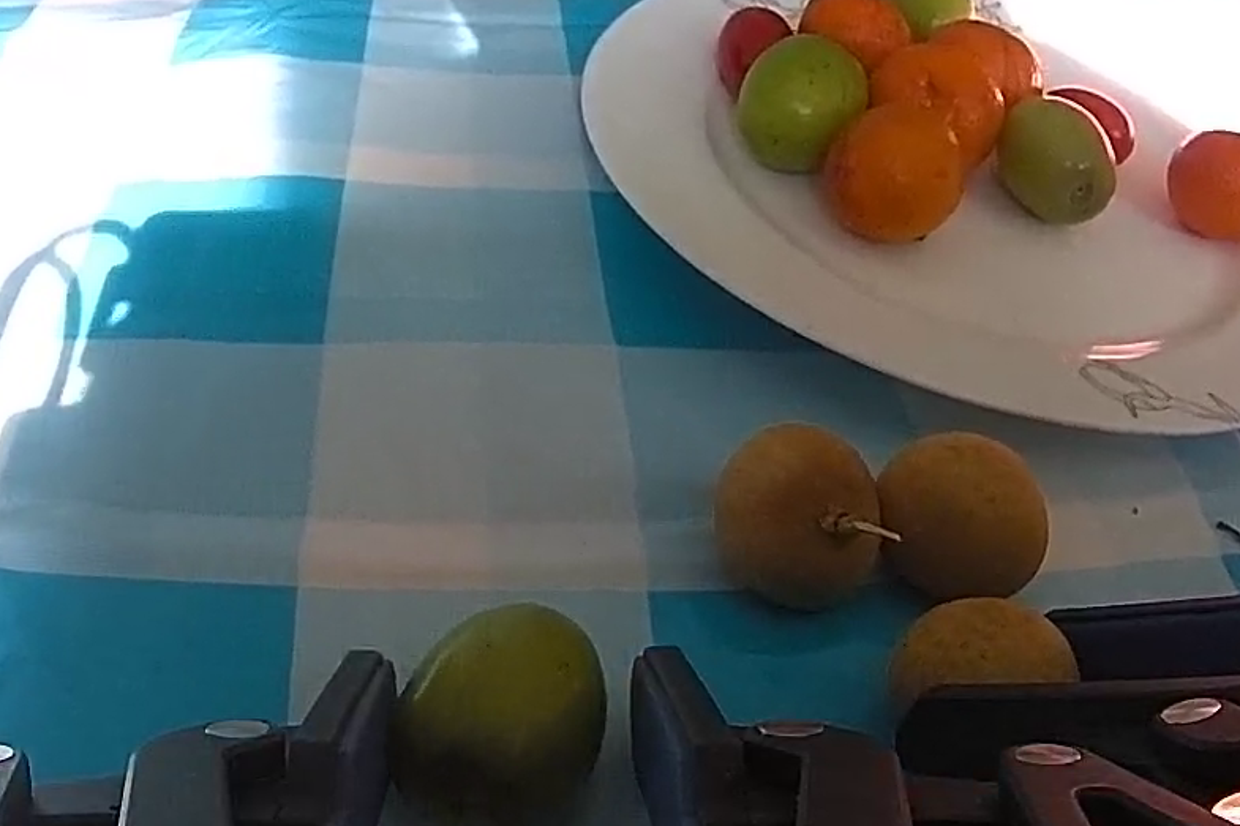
Does the green fruit @ (496, 739) measure less than 0.049 m in width? yes
to bring the white plate @ (1136, 326) to the green fruit @ (496, 739), closer to camera or farther from camera? closer
To put the white plate @ (1136, 326) where the green fruit @ (496, 739) is, should it go right or left in the photo? left
With respect to the white plate @ (1136, 326), does the green fruit @ (496, 739) appear down or up in the frame? down
